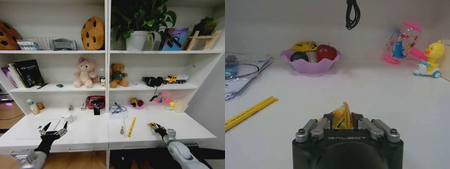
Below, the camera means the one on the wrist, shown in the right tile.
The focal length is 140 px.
the point at (356, 108) range from camera (metres):
0.309
distance the point at (441, 114) to the point at (356, 108) (metres):
0.187
shallower of the point at (309, 97) and the point at (278, 24):
point at (309, 97)
range to the point at (441, 114) (metres):
0.301
the point at (412, 60) ↔ the point at (274, 81) distance (metres):
0.614
camera proximity the point at (274, 81) vs the point at (268, 128):
point at (268, 128)
the point at (412, 60) depth estimate (metres):
0.654
